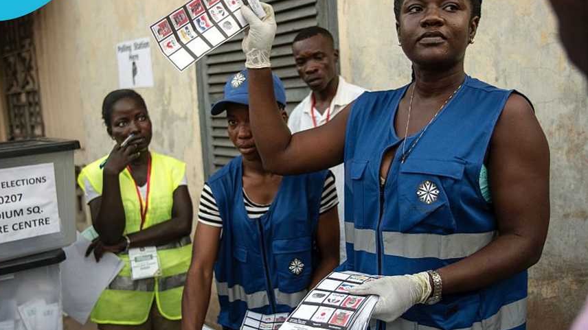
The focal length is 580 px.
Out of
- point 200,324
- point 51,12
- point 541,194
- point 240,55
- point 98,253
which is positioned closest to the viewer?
point 541,194

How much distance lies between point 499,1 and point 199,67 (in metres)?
2.63

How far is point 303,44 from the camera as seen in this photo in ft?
9.87

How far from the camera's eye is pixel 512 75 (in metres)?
2.50

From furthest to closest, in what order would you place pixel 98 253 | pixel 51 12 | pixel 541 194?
pixel 51 12
pixel 98 253
pixel 541 194

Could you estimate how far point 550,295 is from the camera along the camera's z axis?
2525 millimetres

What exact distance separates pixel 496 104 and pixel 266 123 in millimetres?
639

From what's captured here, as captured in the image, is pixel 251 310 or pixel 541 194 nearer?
pixel 541 194

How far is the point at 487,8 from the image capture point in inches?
100

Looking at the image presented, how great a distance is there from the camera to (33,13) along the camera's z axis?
713cm

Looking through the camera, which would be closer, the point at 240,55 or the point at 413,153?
the point at 413,153

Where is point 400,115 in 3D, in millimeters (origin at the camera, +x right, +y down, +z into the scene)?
(281, -131, 1511)

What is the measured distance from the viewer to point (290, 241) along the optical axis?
1877 mm

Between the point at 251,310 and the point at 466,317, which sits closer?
the point at 466,317

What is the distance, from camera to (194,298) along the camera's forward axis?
1.83 meters

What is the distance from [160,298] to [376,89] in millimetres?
1578

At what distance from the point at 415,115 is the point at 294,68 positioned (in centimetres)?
231

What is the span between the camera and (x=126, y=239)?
2.47 meters

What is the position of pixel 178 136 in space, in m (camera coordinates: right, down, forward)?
(-0.98, -0.24, 4.92)

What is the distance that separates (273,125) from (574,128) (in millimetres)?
1393

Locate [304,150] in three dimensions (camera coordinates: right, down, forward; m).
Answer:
(0.03, -0.04, 1.66)

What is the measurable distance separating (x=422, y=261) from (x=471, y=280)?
12 centimetres

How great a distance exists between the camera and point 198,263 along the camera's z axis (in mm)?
1867
